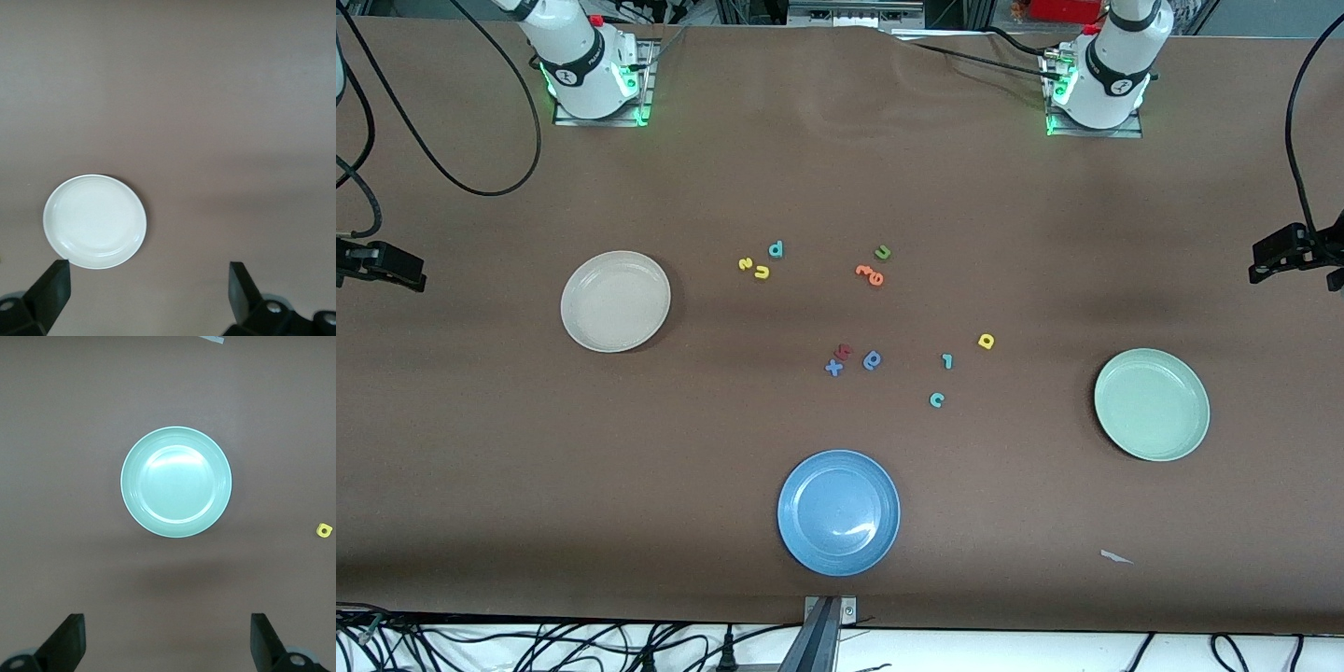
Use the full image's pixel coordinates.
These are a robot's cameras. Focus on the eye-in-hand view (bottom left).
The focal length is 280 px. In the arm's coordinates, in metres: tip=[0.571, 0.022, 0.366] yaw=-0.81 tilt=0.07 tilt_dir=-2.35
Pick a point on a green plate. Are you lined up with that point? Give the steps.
Green plate: pixel (176, 481)
Going straight down, the gripper lands at: (180, 516)
Offset right in the image ~ -0.006 m
Offset up in the image ~ 0.065 m
Image right, in the arm's axes = (cos(yaw), sin(yaw)) = (cos(-0.81), sin(-0.81)) = (0.689, -0.724)
Image up, in the arm's axes = (-sin(yaw), cos(yaw)) = (0.724, 0.689)
Move = offset right * image right + offset up * image up = -0.006 * (0.689, -0.724) + 0.065 * (0.724, 0.689) = (0.043, 0.049) m
Target = tip + move = (0.571, 0.022) + (0.043, 0.049) = (0.614, 0.071) m
Length of the move = sqrt(0.043**2 + 0.049**2) = 0.065 m
Lined up (within 0.02 m)? 0.065 >= 0.02, so no
